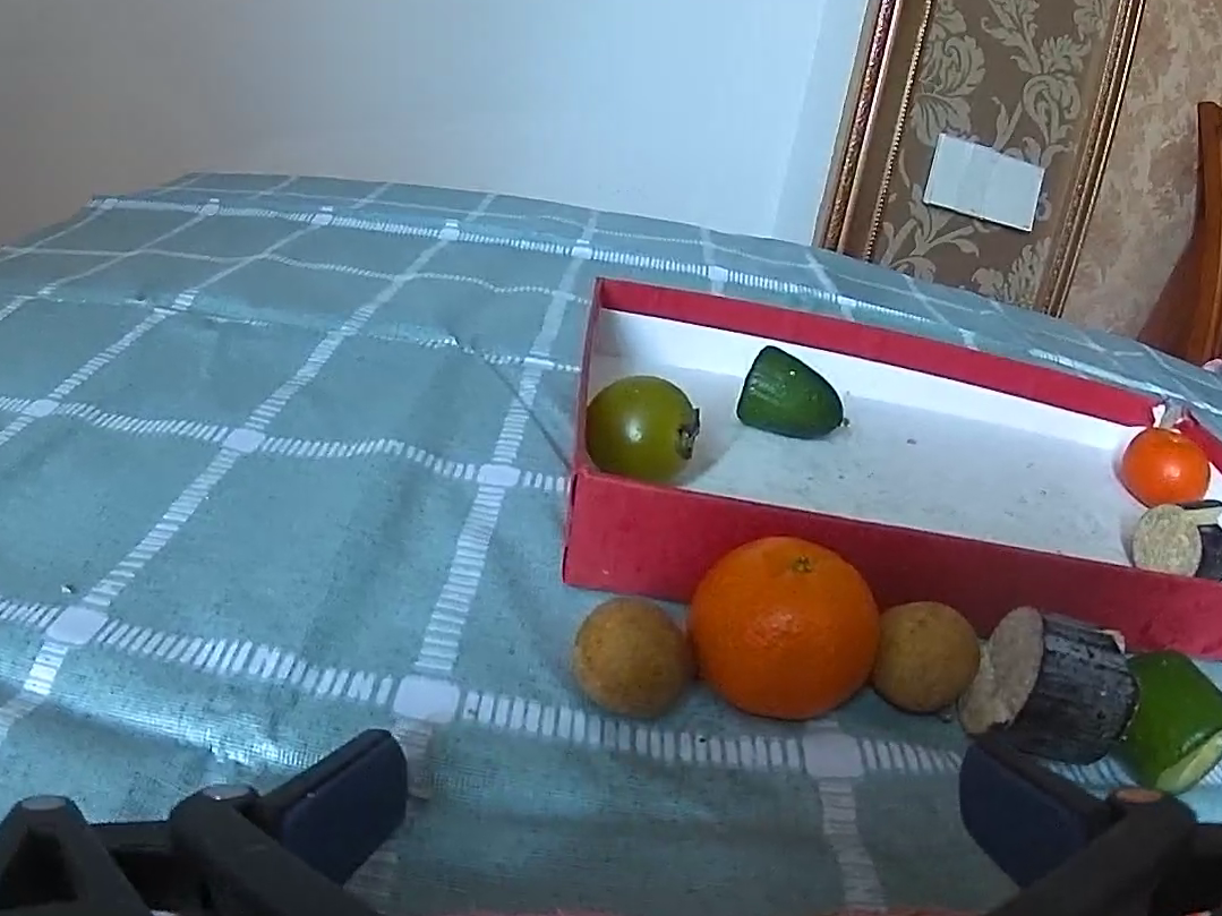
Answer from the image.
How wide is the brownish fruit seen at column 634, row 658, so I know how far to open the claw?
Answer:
26 mm.
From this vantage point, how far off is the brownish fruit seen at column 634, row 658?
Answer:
174 mm.
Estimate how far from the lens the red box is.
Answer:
330 mm.
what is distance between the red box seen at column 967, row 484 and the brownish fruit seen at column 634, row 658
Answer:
206 mm.
